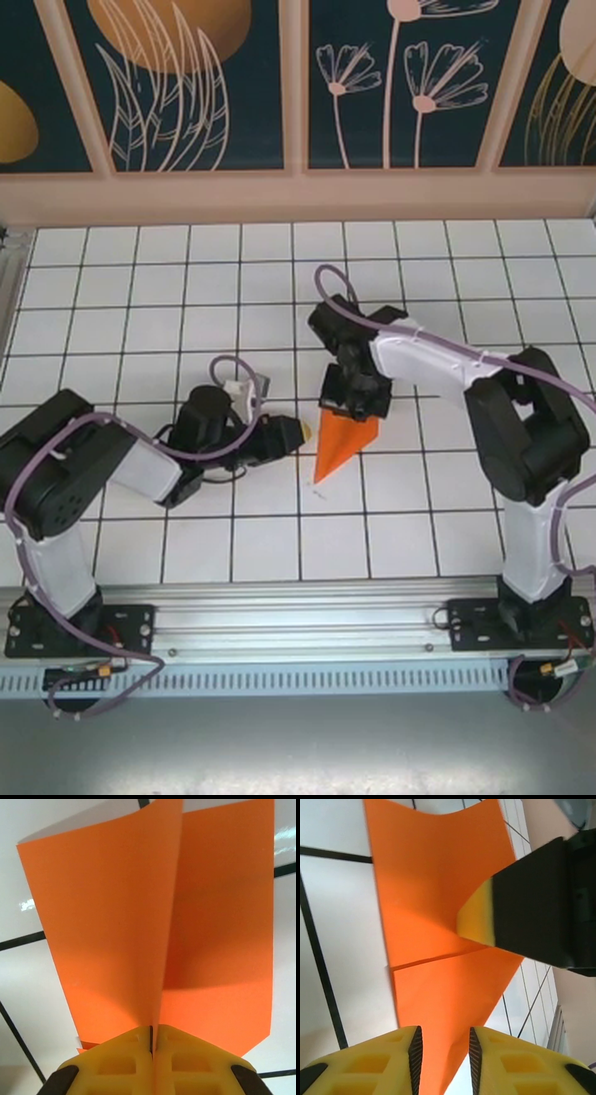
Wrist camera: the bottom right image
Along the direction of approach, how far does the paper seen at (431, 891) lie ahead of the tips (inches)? The approach depth from the fingertips to the paper seen at (431, 891) is about 3.9in.
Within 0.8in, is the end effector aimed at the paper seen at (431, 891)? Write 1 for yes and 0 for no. 0
